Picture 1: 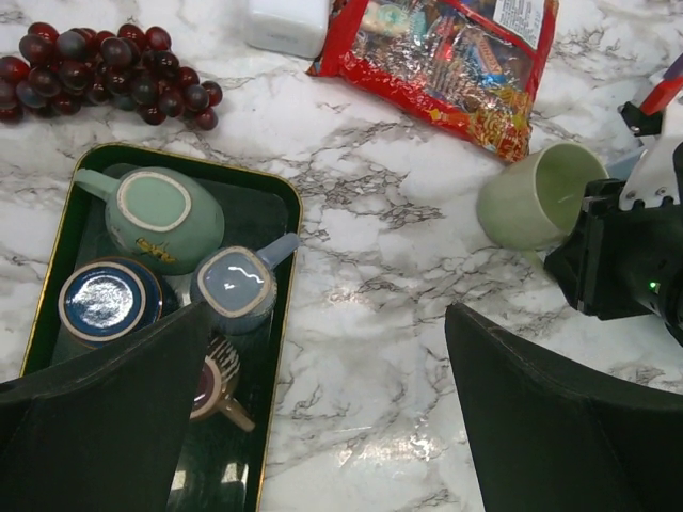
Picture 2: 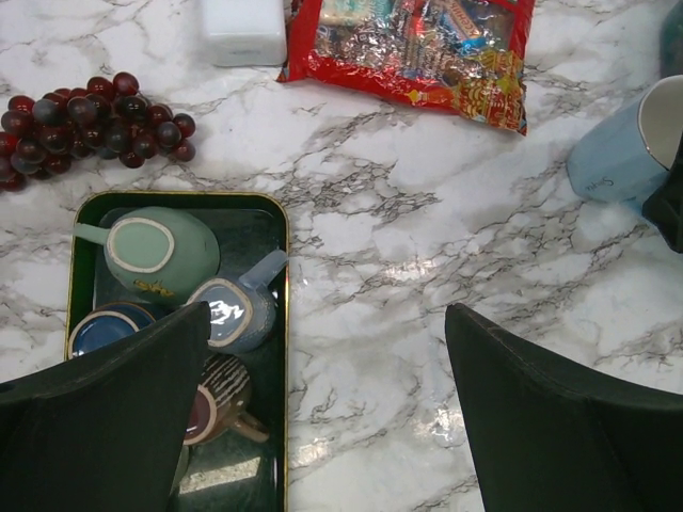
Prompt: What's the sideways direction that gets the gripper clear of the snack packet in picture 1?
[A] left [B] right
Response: [A]

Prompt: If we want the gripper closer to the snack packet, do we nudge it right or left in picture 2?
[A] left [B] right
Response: [B]

